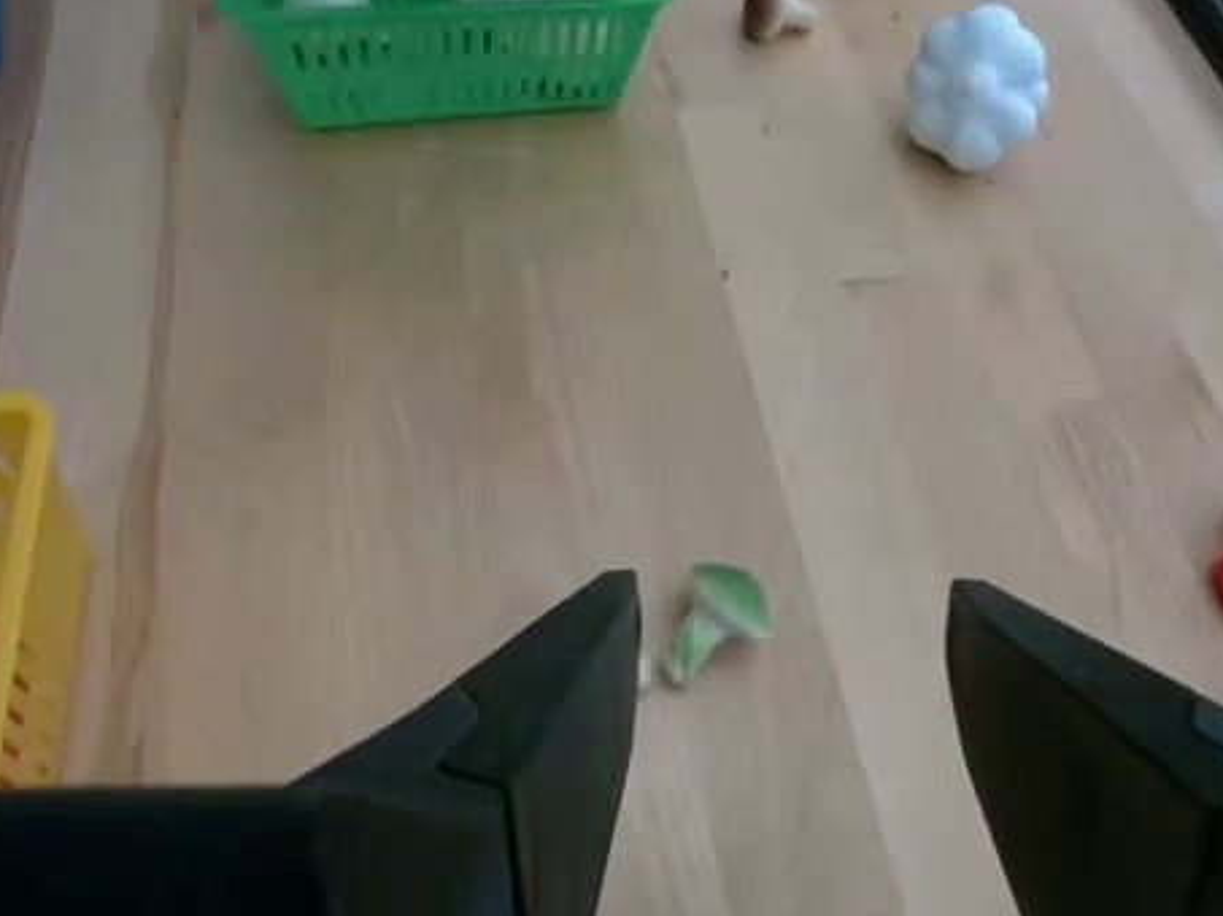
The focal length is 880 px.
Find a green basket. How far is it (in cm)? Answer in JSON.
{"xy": [425, 58], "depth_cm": 30.8}
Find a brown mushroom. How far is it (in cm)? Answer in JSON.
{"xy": [778, 12], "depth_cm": 39.1}
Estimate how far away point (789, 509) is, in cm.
28.8
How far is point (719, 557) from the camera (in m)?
0.28
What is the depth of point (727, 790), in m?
0.24
